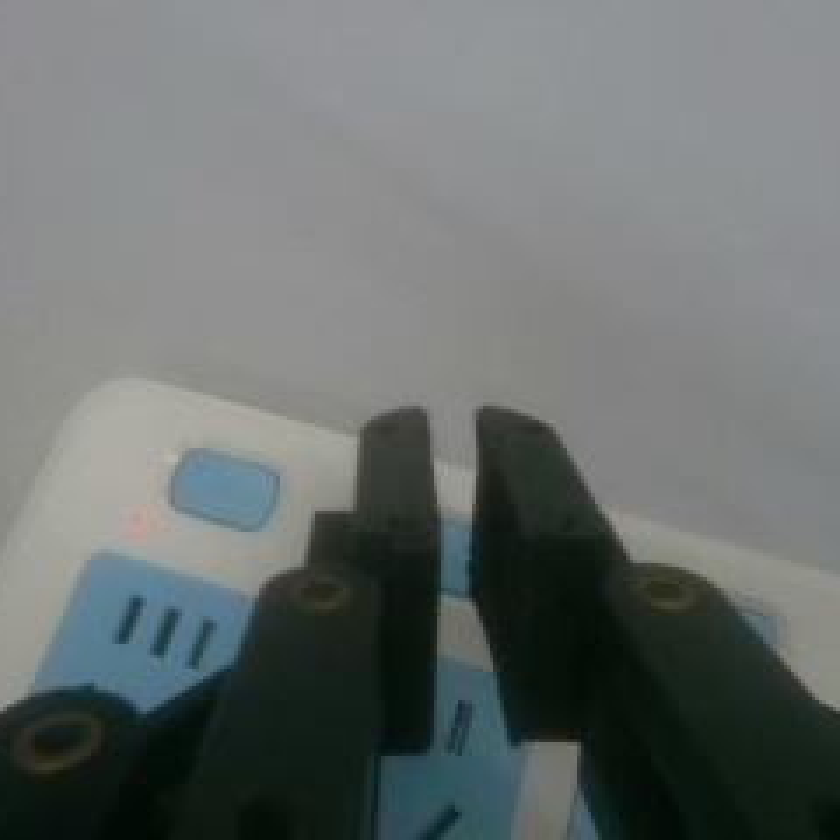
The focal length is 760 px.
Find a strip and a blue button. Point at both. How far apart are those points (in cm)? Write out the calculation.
Strip: at (64, 579), depth: about 12.6 cm
Blue button: at (222, 484), depth: about 13.1 cm
Offset in the image plane: about 2.9 cm
Depth offset = 13.1 - 12.6 = 0.5 cm
Distance = sqrt(offset in the image plane^2 + depth offset^2) = sqrt(2.9^2 + 0.5^2) = 2.9 cm
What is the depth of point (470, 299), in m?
0.179
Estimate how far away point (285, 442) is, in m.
0.134
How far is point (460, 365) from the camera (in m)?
0.173
